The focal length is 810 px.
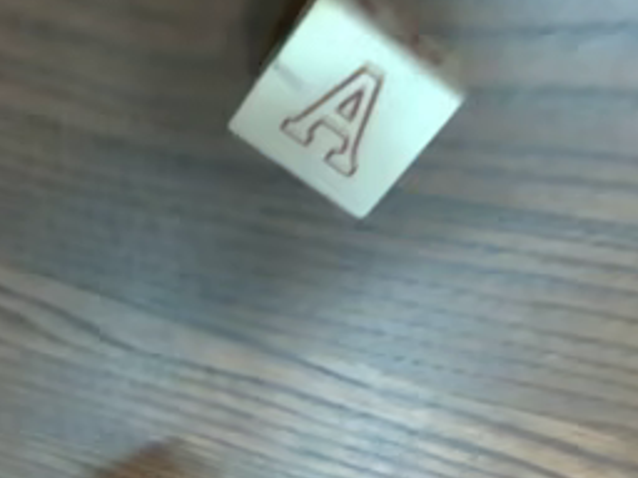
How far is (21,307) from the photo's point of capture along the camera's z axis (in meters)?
0.20

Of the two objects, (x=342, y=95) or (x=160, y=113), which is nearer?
(x=342, y=95)

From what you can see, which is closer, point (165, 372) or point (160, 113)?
point (160, 113)

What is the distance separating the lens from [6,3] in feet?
0.54

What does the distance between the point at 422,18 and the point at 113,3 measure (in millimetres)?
62

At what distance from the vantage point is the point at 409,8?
0.16 metres

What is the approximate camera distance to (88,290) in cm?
19.6

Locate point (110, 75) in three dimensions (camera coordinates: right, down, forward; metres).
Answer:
(-0.043, -0.034, 0.171)

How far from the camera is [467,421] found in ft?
0.67

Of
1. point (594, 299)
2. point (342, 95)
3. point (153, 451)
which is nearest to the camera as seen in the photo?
point (342, 95)

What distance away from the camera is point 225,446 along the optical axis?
0.706 feet

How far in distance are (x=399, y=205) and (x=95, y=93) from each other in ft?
0.23

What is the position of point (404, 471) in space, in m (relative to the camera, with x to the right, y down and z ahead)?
(0.023, 0.062, 0.214)

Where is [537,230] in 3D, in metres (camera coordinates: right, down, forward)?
(0.049, -0.002, 0.179)

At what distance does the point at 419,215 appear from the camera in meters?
0.18

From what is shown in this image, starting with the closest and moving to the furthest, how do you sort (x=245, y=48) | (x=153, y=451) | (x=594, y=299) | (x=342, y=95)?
(x=342, y=95) < (x=245, y=48) < (x=594, y=299) < (x=153, y=451)

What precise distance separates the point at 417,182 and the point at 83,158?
0.07 meters

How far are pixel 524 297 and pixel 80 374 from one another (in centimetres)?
11.2

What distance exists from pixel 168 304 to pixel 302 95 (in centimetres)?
7.5

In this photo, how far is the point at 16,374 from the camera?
0.21m

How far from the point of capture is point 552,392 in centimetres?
19.9

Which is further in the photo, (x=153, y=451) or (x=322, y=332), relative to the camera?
(x=153, y=451)

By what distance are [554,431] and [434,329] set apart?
0.144 feet
